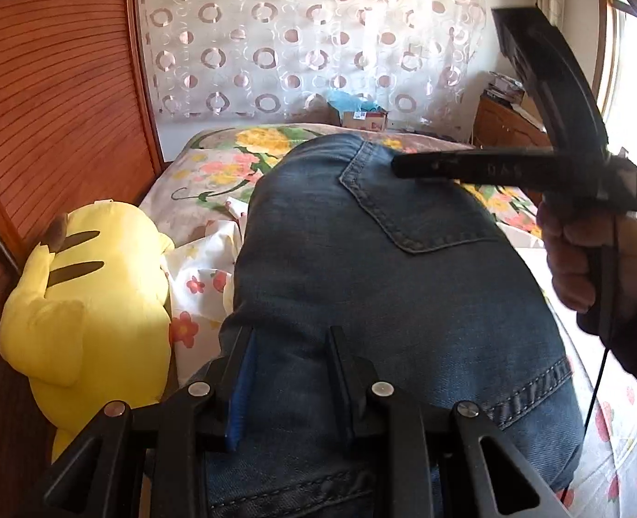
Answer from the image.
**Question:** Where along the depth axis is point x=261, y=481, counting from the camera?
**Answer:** 0.07 meters.

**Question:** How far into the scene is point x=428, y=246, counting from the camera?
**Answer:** 0.14 meters.

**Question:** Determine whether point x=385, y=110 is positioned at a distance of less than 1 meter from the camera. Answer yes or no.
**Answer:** No.

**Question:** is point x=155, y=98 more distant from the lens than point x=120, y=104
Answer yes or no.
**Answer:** Yes.

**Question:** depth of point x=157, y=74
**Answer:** 1.37 meters.

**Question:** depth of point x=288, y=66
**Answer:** 1.51 meters.

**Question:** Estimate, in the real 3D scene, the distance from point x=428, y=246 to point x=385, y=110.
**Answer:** 1.83 meters.

